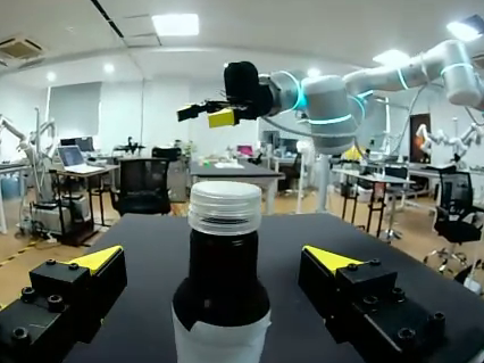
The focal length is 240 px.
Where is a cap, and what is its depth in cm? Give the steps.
Position in the image: (224, 206)
Opposite edges: (190, 208), (260, 208)
Size in the image = 260 − 190 = 70 px
Real size ≈ 3.7 cm
Distance from the camera = focal length × real size ÷ size in the image = 240 × 3.7 ÷ 70 = 12.7 cm
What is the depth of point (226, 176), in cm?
167.6
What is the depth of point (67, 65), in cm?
315.8
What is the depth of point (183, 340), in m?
0.114
